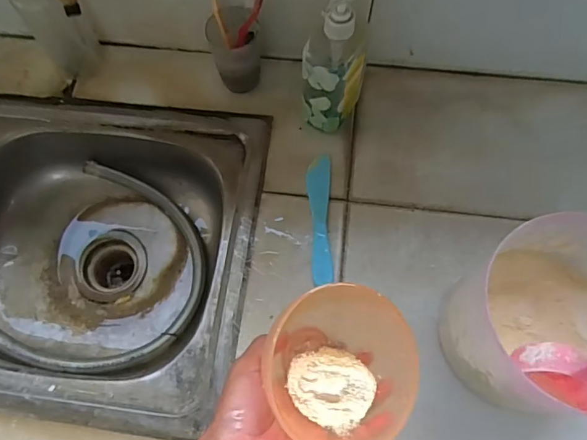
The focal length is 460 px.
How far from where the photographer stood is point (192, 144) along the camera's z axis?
61.7 cm

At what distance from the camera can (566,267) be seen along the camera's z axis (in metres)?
0.462

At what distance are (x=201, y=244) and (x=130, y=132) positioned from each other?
0.607 feet

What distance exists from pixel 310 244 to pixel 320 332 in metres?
0.160

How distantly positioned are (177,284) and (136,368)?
0.414 ft

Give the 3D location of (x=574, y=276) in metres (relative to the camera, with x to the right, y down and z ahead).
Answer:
(0.272, 0.055, 0.457)

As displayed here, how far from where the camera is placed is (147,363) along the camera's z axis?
0.574 m

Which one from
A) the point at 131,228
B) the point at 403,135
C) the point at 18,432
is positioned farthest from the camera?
the point at 131,228

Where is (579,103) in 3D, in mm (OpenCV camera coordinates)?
(364, -149, 603)

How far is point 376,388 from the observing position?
1.234ft

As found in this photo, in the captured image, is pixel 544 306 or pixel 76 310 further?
pixel 76 310

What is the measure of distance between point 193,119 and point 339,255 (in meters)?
0.275

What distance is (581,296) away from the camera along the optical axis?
45.1 centimetres

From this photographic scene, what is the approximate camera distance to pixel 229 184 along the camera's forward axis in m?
0.589

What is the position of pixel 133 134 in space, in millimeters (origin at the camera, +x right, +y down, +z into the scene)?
(-223, -119, 627)

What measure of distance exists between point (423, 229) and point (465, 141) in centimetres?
13.6

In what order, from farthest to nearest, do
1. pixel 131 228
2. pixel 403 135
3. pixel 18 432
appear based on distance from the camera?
1. pixel 131 228
2. pixel 403 135
3. pixel 18 432

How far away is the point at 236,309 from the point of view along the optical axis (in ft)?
1.704

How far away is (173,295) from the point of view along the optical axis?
0.638 m

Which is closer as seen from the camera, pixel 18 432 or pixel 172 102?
pixel 18 432

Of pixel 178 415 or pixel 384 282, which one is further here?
pixel 384 282

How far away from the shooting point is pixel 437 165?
0.588 metres

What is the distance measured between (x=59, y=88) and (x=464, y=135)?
1.830 feet
